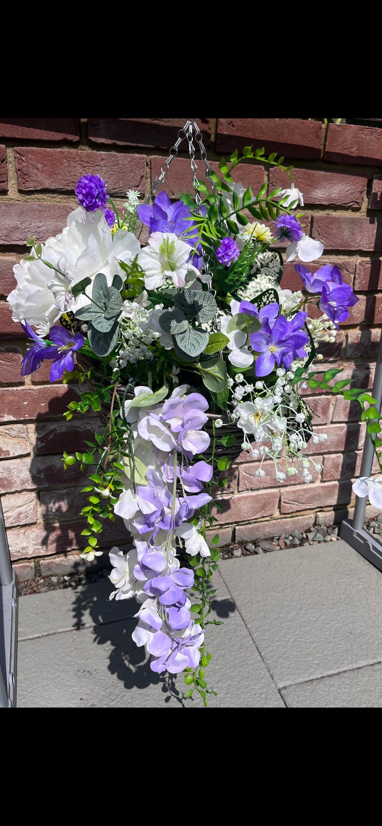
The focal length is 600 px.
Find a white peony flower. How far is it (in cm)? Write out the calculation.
Pixel: (74, 263)
Opposite edges: (13, 312), (124, 230)
Size in the image = √((124 − 13)² + (312 − 230)²) = 138 px
True size ≈ 16.0 cm
Depth = focal length × true size ÷ size in the image = 600 × 16.0 ÷ 138 = 69.6 cm
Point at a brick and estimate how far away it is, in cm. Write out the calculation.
Pixel: (78, 166)
Opposite edges: (0, 168), (144, 173)
Size in the image = √((144 − 0)² + (173 − 168)²) = 144 px
True size ≈ 23.9 cm
Depth = focal length × true size ÷ size in the image = 600 × 23.9 ÷ 144 = 99.6 cm
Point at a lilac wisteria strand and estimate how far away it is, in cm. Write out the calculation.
Pixel: (165, 526)
Opposite edges: (160, 670), (177, 387)
Size in the image = √((177 − 160)² + (670 − 387)²) = 284 px
True size ≈ 33.8 cm
Depth = focal length × true size ÷ size in the image = 600 × 33.8 ÷ 284 = 71.4 cm
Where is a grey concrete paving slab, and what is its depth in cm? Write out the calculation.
Pixel: (114, 664)
Opposite edges: (20, 644), (268, 674)
Size in the image = √((268 − 20)² + (674 − 644)²) = 250 px
True size ≈ 42.6 cm
Depth = focal length × true size ÷ size in the image = 600 × 42.6 ÷ 250 = 102.2 cm
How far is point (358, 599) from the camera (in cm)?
117.9
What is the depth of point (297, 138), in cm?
109.7
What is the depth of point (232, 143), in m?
1.06
